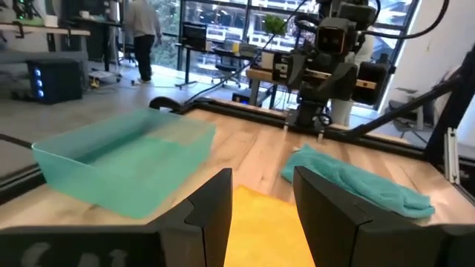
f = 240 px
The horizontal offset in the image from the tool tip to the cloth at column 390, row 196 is 24.9 cm right.
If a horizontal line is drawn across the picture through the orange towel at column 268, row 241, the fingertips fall above it.
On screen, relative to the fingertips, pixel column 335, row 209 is lower.
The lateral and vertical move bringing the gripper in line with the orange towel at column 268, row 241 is 2.8 cm right and 18.7 cm down.
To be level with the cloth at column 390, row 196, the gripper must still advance 25.6 cm.
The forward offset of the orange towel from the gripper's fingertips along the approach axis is 15.7 cm.
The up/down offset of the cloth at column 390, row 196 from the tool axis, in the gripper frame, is 18.3 cm down.
